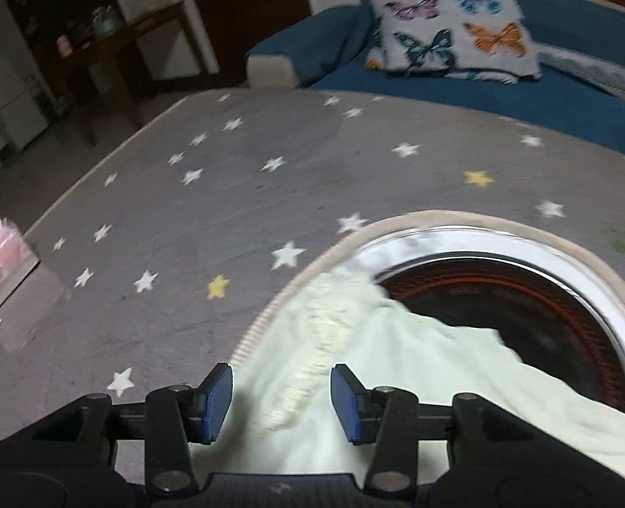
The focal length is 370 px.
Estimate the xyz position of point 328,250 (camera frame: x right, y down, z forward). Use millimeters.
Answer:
(13, -3, 294)

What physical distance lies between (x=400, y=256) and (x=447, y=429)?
0.210 meters

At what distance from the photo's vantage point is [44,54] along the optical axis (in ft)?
10.387

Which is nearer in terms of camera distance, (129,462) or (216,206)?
(129,462)

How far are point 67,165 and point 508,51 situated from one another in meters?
2.992

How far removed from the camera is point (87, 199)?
0.452 meters

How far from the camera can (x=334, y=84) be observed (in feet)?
4.305

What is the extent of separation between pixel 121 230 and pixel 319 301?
0.259 metres

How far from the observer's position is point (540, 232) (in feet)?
0.871

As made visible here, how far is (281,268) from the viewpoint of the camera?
0.954 ft

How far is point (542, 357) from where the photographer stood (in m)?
0.202

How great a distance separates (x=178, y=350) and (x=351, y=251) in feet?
0.493

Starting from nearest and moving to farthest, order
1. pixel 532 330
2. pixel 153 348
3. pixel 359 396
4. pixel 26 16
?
1. pixel 359 396
2. pixel 532 330
3. pixel 153 348
4. pixel 26 16

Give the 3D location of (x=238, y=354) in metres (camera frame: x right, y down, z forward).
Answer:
(-0.050, 0.068, 0.244)

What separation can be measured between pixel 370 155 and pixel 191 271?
211mm

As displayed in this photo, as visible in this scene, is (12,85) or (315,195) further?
(12,85)

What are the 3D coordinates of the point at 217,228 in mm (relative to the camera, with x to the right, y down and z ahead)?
(-88, -24, 339)

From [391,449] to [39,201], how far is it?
2.942 metres

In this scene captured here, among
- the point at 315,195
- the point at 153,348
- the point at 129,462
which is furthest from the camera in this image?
the point at 315,195

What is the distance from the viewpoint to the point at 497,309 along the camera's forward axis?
9.22 inches

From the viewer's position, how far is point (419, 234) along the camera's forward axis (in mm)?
291

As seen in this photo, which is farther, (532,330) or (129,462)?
(532,330)

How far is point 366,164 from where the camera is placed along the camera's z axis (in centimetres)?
36.4
